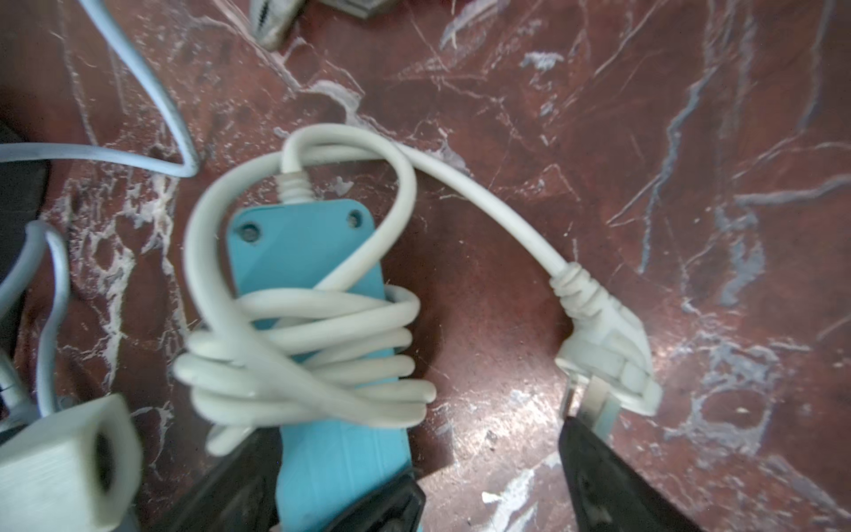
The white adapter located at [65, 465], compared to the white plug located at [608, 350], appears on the left side in the image.
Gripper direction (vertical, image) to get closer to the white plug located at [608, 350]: up.
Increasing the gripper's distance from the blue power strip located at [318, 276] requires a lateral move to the right.
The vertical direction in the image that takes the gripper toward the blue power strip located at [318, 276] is up.
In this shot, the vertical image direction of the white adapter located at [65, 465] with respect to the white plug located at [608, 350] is down.
